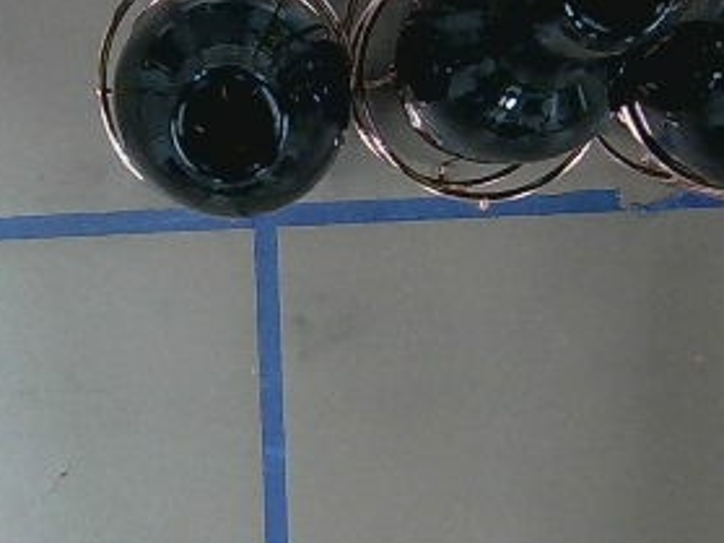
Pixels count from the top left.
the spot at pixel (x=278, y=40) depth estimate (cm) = 33.2
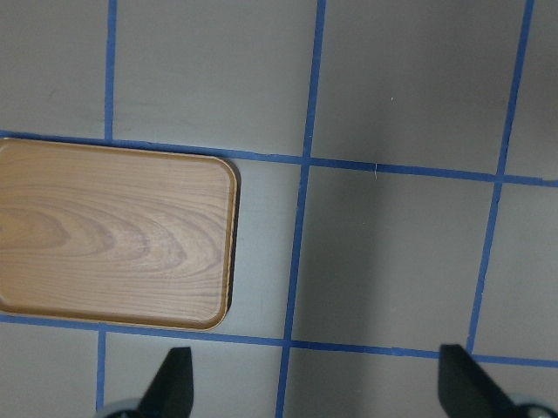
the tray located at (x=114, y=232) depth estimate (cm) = 50.6
